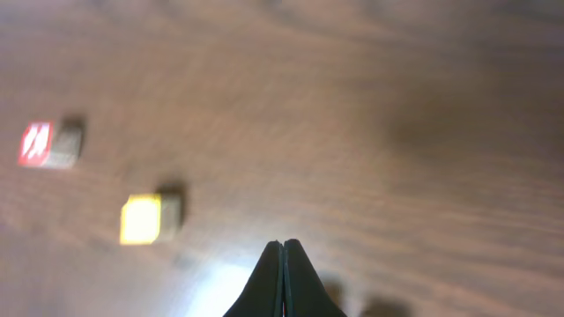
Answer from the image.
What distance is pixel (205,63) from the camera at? About 0.264 m
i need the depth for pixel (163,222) About 0.223 m
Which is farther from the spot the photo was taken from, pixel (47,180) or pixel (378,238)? Pixel (47,180)
